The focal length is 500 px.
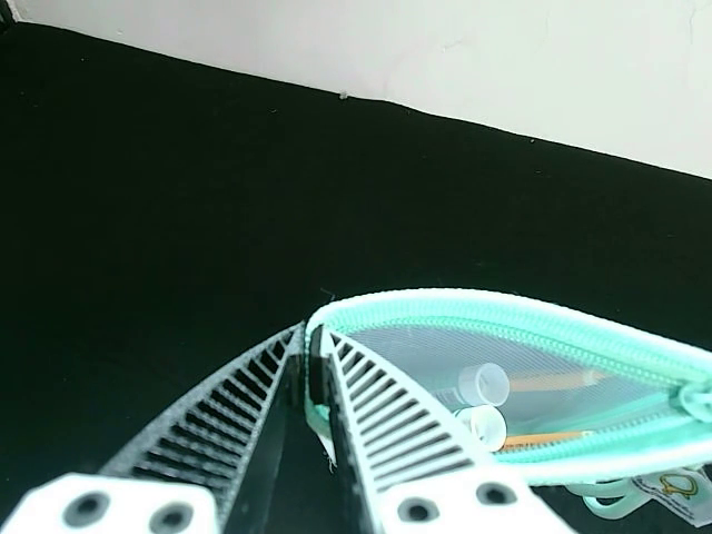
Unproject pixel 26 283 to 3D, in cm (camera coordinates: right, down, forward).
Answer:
(-25.2, 1.0, 38.5)

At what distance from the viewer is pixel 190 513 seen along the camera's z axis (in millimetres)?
72

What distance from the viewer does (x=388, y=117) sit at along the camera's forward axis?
493mm

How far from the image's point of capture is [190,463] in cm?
8.9

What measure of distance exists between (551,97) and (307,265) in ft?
1.002

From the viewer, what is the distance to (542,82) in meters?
0.503

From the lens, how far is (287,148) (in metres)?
0.462

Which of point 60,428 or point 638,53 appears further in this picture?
point 638,53

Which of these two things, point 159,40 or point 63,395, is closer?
point 63,395

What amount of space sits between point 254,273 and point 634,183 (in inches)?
14.33

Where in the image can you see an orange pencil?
(555, 382)

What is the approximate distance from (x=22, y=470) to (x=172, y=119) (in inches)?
12.13

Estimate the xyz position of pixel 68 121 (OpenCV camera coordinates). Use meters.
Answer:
(-0.262, -0.134, 0.459)

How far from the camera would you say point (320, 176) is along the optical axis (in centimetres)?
45.2

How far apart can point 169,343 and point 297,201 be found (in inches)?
6.15

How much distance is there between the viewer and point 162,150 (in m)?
0.451

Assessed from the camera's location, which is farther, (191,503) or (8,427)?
(8,427)

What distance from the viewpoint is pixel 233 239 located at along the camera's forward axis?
41.5 cm
